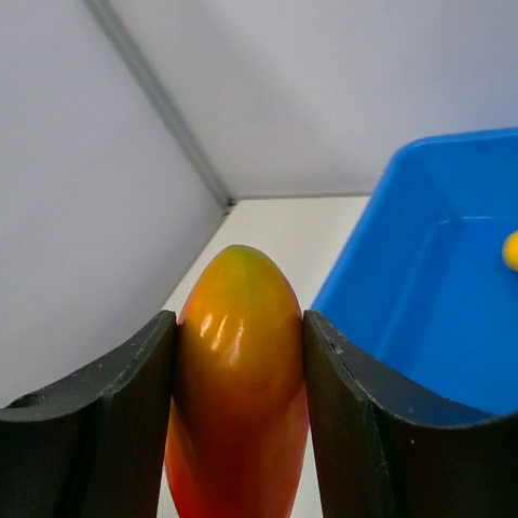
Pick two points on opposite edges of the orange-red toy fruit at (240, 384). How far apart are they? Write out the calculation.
Real size ≈ 4.1 cm
Endpoints: (174, 377), (305, 391)
Apparent size = sqrt((305 - 174)^2 + (391 - 377)^2) = 132 px
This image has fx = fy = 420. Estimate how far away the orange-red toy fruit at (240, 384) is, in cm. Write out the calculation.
Distance = focal length * real size / apparent size = 420 * 4.1 / 132 = 13.0 cm
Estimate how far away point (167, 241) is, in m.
0.88
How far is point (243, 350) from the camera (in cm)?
12.2
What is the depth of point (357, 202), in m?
0.73
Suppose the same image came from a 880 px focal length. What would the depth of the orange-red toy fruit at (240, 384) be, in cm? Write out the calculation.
Distance = focal length * real size / apparent size = 880 * 4.1 / 132 = 27.3 cm
